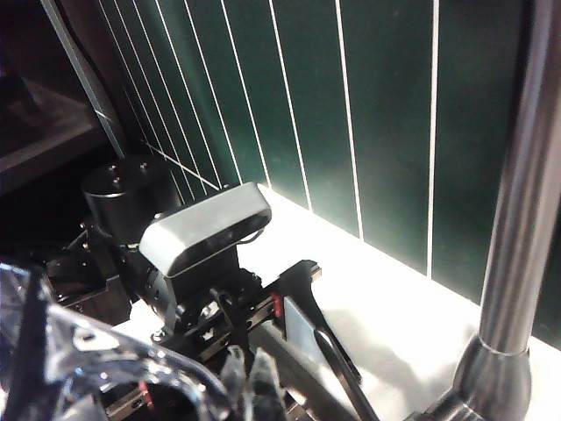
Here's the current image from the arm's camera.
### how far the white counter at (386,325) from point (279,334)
Between the white counter at (386,325) and point (279,334), the distance is 0.107 metres.

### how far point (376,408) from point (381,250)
Between point (376,408) and point (381,250), the distance is 0.139 metres.

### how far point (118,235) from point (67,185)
Between point (118,235) and point (67,185), the distance is 0.794 metres.

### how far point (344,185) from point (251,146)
Between point (344,185) and point (251,146), the distance is 0.165 metres.

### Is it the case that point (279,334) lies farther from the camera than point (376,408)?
yep

